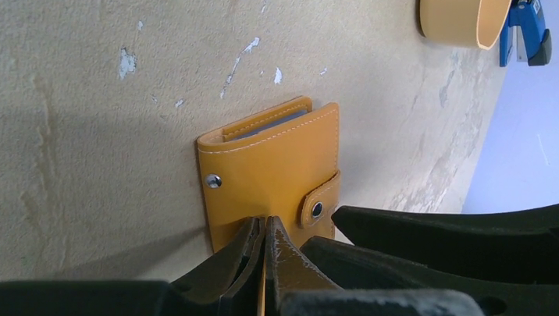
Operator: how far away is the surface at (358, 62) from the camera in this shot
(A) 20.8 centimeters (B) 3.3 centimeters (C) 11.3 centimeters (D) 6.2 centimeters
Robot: A
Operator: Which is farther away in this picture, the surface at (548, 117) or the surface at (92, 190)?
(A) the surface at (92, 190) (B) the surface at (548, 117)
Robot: B
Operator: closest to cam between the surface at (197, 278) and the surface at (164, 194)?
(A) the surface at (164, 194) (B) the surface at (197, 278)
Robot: B
